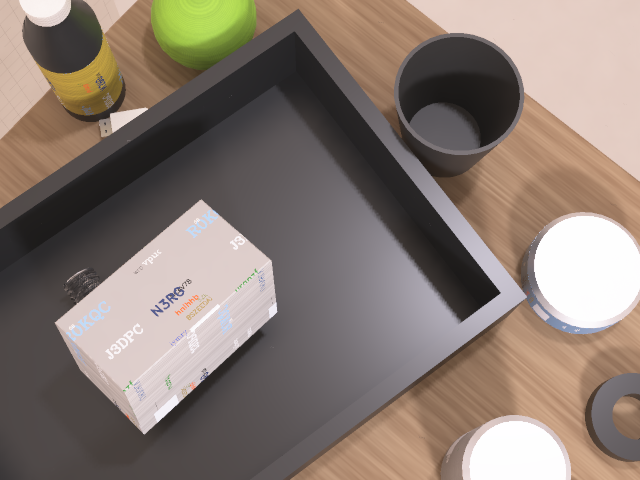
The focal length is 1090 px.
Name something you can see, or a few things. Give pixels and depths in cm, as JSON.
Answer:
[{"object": "cup", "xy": [456, 101], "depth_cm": 83.0}, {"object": "can", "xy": [582, 273], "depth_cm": 77.1}]

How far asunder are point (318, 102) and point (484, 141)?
0.427ft

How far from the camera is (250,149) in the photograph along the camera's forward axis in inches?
32.51

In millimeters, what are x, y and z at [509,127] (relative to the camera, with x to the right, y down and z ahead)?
(128, -76, 735)

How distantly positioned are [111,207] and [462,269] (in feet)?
0.869

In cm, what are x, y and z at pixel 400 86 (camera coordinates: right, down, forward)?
(5.6, -10.6, 75.2)

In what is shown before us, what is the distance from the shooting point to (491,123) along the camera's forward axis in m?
0.802

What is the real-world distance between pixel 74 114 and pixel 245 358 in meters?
0.227

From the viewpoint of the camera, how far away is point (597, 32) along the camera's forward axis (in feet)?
6.134

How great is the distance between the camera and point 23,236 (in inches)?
30.40

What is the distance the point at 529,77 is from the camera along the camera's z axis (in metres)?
1.849

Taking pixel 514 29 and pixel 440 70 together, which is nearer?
pixel 440 70

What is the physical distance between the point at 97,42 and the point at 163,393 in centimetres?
24.1

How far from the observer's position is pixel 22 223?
751 millimetres

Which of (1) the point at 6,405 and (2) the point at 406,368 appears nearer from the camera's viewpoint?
(2) the point at 406,368

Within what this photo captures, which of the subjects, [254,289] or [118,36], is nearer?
[254,289]

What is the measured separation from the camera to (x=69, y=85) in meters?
0.762

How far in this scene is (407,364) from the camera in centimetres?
71.5
